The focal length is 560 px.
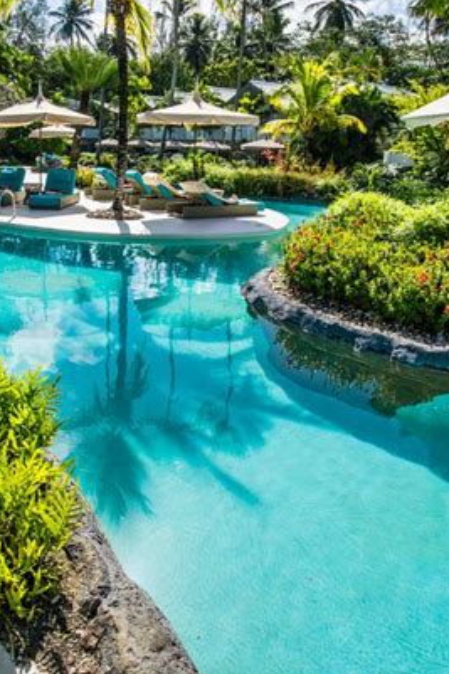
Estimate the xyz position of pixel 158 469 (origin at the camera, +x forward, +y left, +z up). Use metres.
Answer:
(5.09, 0.58, -1.13)

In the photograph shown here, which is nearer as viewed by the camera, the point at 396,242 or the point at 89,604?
the point at 89,604

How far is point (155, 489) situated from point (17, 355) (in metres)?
3.15

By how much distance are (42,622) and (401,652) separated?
2.04 meters

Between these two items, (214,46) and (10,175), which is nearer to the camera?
(10,175)

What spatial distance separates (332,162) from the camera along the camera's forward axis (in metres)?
22.9

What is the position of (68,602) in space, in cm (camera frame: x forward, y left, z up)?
(289, 76, -126)

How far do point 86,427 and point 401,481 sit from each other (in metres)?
2.95

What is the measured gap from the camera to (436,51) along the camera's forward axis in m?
48.4

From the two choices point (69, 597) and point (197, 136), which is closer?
point (69, 597)

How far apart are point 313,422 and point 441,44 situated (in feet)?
186

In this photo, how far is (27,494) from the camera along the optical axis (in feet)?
10.1

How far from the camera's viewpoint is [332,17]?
45.4m

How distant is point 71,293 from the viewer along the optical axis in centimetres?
947

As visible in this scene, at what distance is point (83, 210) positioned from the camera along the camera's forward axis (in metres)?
15.4

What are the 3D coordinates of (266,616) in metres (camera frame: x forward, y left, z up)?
(3.71, -0.25, -1.68)

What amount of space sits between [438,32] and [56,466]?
137 ft

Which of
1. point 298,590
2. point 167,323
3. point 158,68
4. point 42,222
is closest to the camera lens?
point 298,590

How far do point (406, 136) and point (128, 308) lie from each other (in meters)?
16.9

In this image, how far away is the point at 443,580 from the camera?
159 inches

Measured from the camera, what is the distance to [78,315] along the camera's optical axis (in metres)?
8.52

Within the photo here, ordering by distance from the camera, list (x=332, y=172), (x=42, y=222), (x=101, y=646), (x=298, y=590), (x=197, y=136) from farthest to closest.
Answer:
(x=197, y=136)
(x=332, y=172)
(x=42, y=222)
(x=298, y=590)
(x=101, y=646)

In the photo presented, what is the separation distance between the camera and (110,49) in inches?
1512
